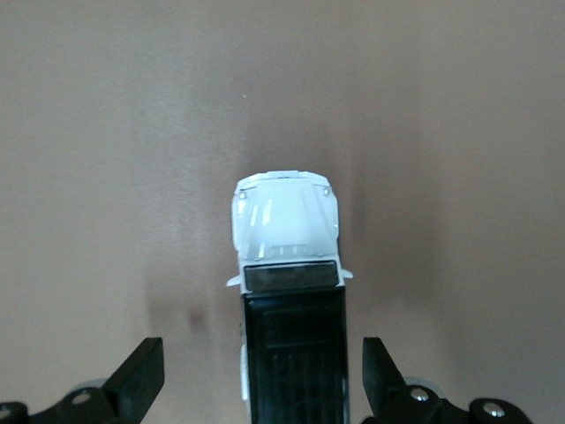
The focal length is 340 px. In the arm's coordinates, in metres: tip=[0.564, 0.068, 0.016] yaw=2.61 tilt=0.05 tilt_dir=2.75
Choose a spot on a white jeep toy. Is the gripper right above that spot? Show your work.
White jeep toy: pixel (290, 309)
Spot straight below the gripper: (263, 345)
Gap right in the picture: about 0.012 m
Gap up in the picture: about 0.025 m
Picture right, in the arm's axes = (cos(yaw), sin(yaw)) = (cos(2.61), sin(2.61)) = (-0.862, 0.507)
Picture up, in the arm's axes = (-sin(yaw), cos(yaw)) = (-0.507, -0.862)
Move = gap right * picture right + gap up * picture up = 0.012 * (-0.862, 0.507) + 0.025 * (-0.507, -0.862) = (-0.023, -0.015) m
Goal = tip + move = (0.564, 0.068) + (-0.023, -0.015) = (0.541, 0.053) m
Length of the move = sqrt((-0.023)^2 + (-0.015)^2) = 0.027 m
Lined up (within 0.02 m)? 0.027 >= 0.02, so no
